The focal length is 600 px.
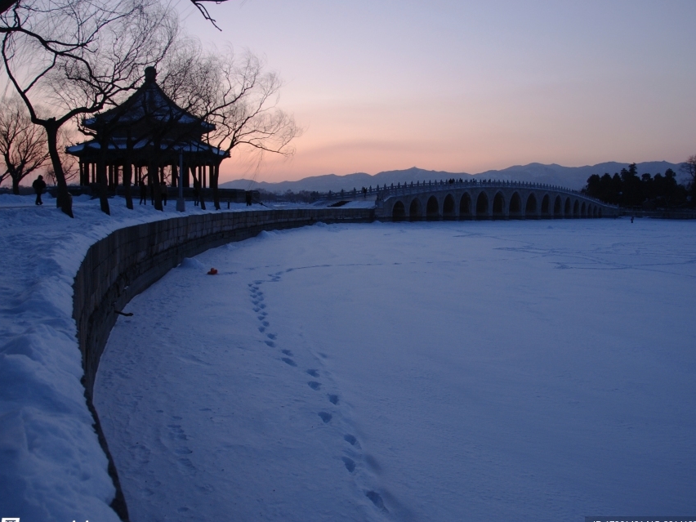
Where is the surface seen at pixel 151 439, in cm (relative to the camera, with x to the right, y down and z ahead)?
(-155, 141, 477)

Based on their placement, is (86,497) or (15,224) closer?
(86,497)

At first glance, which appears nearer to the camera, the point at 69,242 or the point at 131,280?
the point at 69,242

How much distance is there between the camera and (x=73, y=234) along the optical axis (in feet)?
26.8

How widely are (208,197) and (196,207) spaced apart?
9824 millimetres

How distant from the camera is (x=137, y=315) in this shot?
923 centimetres

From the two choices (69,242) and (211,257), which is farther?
(211,257)

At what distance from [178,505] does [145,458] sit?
0.72 metres

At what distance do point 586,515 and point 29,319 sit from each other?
414 centimetres

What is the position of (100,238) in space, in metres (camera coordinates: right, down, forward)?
(-3.31, -0.30, 8.10)

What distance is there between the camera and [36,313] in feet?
14.8

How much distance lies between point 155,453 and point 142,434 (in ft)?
1.26

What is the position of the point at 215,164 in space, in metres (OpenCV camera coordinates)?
(-7.28, -5.31, 33.06)

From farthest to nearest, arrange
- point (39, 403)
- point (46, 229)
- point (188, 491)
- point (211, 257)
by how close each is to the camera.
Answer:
point (211, 257)
point (46, 229)
point (188, 491)
point (39, 403)

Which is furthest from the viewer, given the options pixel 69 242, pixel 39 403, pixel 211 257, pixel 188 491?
pixel 211 257

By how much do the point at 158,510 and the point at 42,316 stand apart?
68.4 inches

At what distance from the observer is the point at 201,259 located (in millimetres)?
16981

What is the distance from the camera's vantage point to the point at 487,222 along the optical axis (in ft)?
199

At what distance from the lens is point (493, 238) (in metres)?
33.1

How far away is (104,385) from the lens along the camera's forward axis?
19.4 feet

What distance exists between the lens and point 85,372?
14.8ft

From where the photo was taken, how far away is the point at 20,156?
38.3 meters

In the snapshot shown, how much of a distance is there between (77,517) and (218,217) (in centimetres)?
1835
